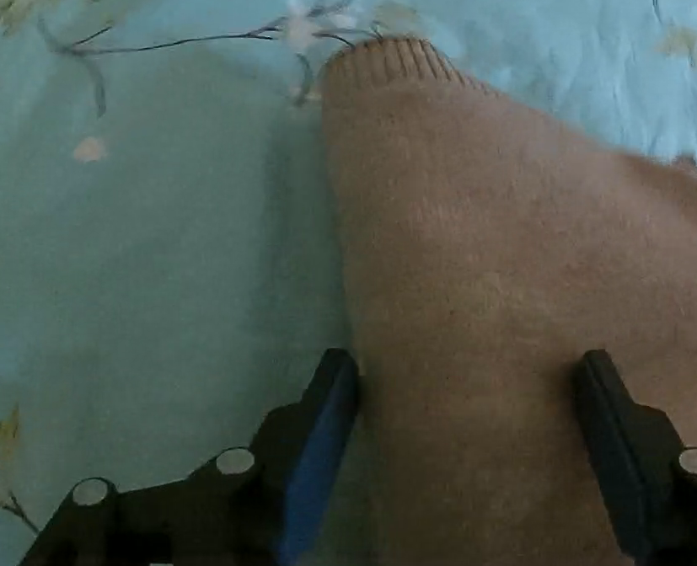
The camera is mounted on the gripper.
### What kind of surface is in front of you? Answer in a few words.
Blue-green fabric with a floral pattern

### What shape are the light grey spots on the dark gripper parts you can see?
They are round, looking like slightly flattened ovals from this angle.

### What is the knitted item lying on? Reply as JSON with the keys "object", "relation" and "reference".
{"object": "brown knitted garment", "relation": "on", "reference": "blue-green patterned fabric"}

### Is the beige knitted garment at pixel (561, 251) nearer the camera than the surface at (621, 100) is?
yes

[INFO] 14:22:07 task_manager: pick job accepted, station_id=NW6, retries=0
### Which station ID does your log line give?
The station ID in the log line is NW6.

